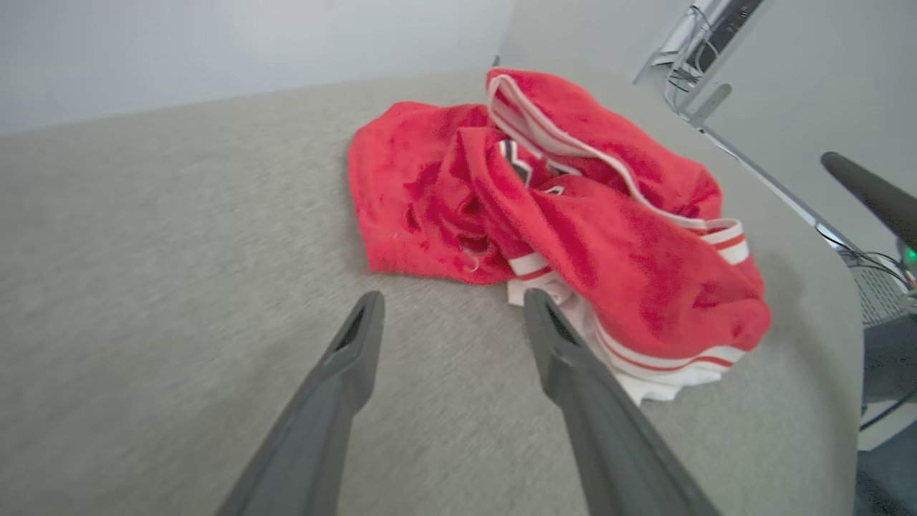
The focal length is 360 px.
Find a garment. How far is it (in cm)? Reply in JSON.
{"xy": [520, 190], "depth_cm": 18.7}
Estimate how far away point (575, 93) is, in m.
0.231
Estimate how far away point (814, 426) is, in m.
0.224
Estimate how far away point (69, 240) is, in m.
0.158
